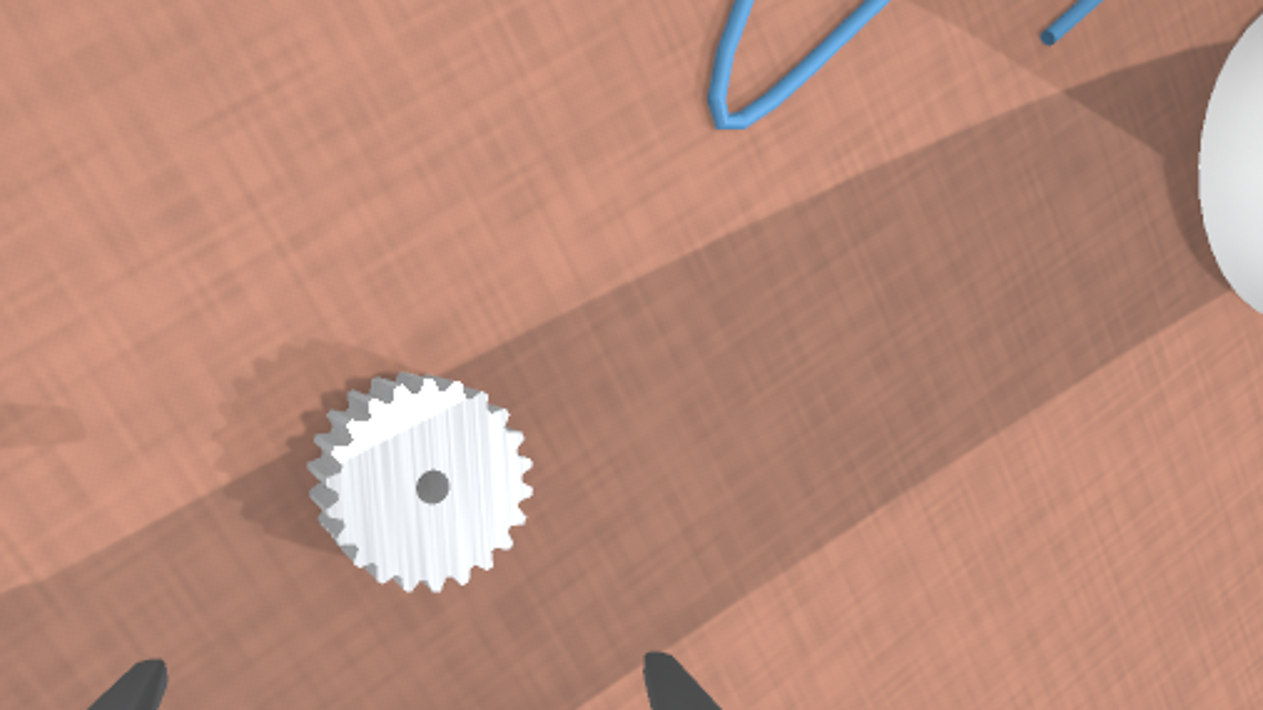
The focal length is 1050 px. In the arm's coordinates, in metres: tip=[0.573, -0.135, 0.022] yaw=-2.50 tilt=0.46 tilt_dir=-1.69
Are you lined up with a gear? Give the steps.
Gear: pixel (389, 472)
Where the gripper would land: (318, 558)
Offset right in the image ~ 0.011 m
Offset up in the image ~ 0.019 m
Image right, in the arm's axes = (cos(yaw), sin(yaw)) = (cos(-2.50), sin(-2.50)) = (-0.801, -0.598)
Image up, in the arm's axes = (-sin(yaw), cos(yaw)) = (0.598, -0.801)
Move = offset right * image right + offset up * image up = 0.011 * (-0.801, -0.598) + 0.019 * (0.598, -0.801) = (0.003, -0.022) m
Goal = tip + move = (0.573, -0.135) + (0.003, -0.022) = (0.576, -0.157) m
Distance to move = sqrt(0.003**2 + (-0.022)**2) = 0.022 m
Lined up (within 0.02 m)? 0.022 >= 0.02, so no
